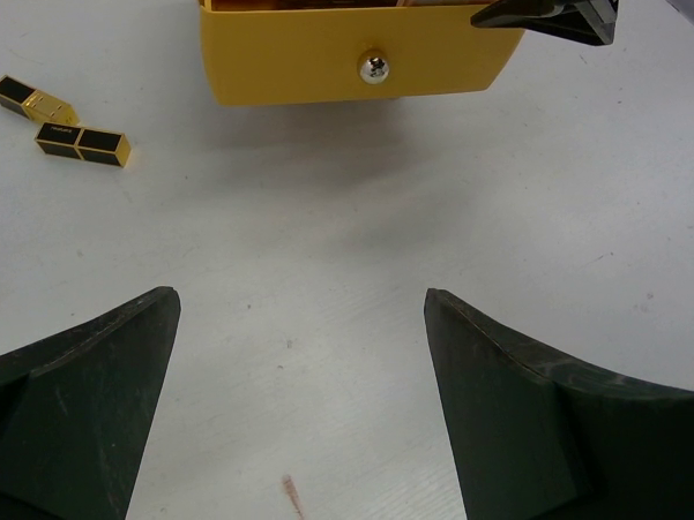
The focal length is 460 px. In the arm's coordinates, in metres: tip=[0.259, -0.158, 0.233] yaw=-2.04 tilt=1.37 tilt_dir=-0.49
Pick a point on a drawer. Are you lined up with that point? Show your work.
Drawer: pixel (269, 55)
Spot straight below the gripper: (278, 402)
Gap right in the image ≈ -0.019 m
Gap up in the image ≈ 0.198 m
Image right, in the arm's axes = (cos(yaw), sin(yaw)) = (cos(-2.04), sin(-2.04)) = (-0.452, -0.892)
Image up, in the arm's axes = (-sin(yaw), cos(yaw)) = (0.892, -0.452)
Move = gap right · image right + gap up · image up = -0.019 · (-0.452, -0.892) + 0.198 · (0.892, -0.452) = (0.185, -0.073) m
Goal = tip + move = (0.259, -0.158) + (0.185, -0.073) = (0.444, -0.231) m
Length of the move = √(0.185² + (-0.073)²) = 0.199 m
Lined up (within 0.02 m)? 0.199 ≥ 0.02, so no
